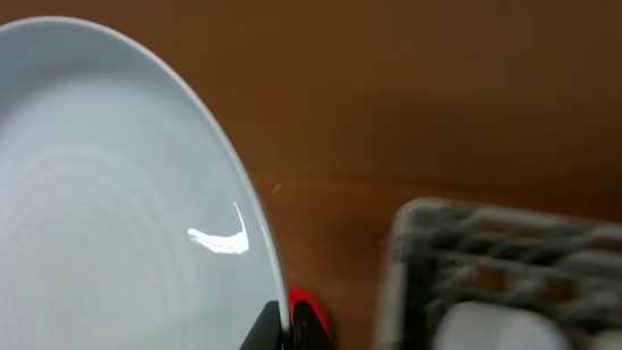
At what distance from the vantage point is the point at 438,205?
35.7 cm

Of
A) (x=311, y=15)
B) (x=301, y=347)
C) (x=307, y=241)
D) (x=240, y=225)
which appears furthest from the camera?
(x=307, y=241)

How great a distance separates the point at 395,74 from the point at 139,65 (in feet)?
0.854

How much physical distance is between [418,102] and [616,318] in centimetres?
28.1

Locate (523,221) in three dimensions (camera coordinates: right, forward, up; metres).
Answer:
(0.191, 0.343, -0.042)

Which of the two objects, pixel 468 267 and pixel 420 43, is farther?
pixel 468 267

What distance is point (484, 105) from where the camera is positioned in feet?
1.206

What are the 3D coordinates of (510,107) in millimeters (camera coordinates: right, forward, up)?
(190, 365, 64)

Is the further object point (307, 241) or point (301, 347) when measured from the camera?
point (307, 241)

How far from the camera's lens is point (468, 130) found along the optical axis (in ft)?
1.309

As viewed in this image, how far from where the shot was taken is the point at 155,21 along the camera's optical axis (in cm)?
33.1

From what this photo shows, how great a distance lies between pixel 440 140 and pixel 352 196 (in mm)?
129

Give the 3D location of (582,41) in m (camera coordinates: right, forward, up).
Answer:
(0.210, 0.301, 0.103)

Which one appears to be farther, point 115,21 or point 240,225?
point 115,21

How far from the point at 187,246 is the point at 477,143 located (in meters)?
0.359

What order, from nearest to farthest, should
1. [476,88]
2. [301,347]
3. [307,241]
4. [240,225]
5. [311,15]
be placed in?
[301,347], [240,225], [311,15], [476,88], [307,241]

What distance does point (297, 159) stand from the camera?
1.581 ft

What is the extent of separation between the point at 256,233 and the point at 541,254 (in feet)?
1.174

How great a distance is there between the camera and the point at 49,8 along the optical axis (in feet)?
1.096

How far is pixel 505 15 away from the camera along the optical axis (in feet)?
0.953

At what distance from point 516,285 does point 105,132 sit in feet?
1.335

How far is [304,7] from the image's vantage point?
1.009 ft

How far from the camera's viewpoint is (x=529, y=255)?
1.270ft
